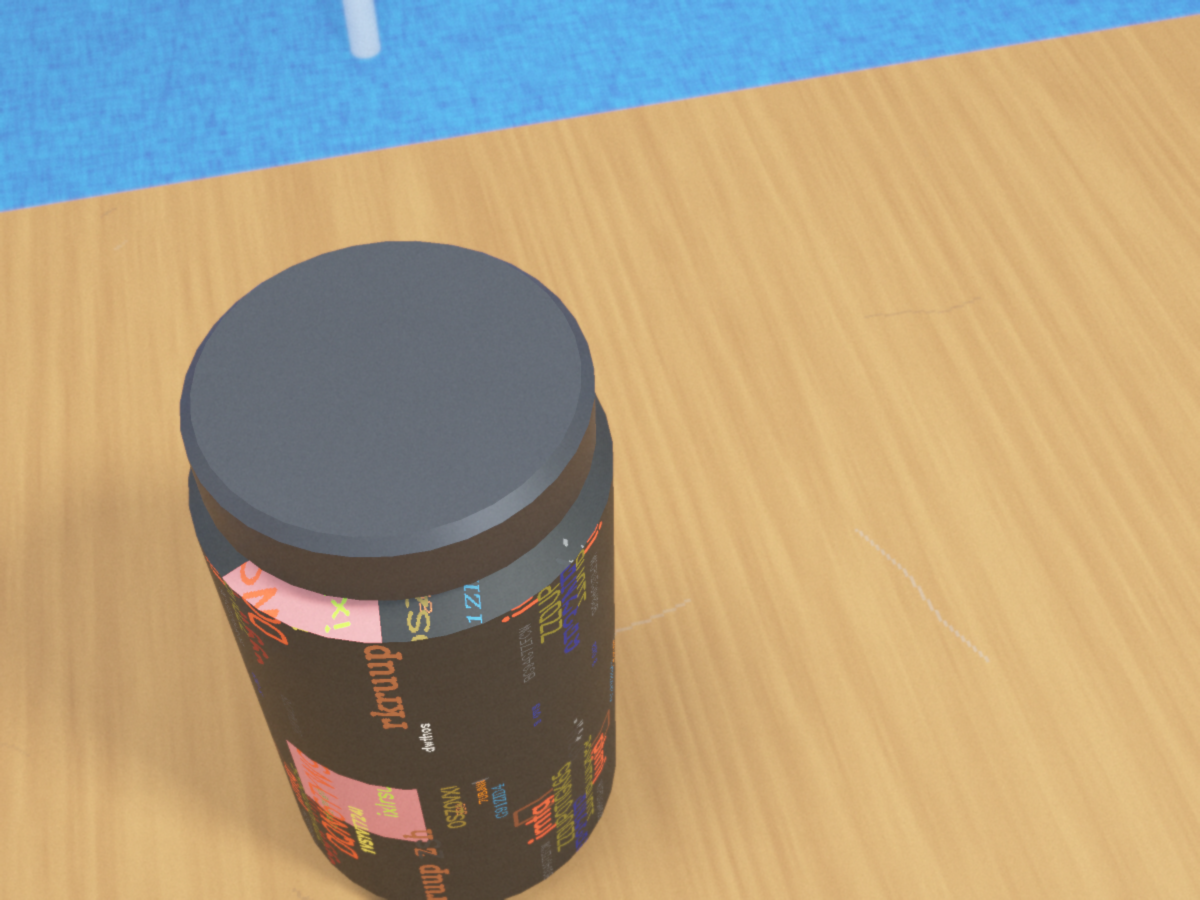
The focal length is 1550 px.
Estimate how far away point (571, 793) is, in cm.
28.9
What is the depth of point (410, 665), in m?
0.230
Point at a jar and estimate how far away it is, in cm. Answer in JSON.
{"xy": [416, 559], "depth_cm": 21.4}
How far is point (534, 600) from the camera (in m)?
0.230
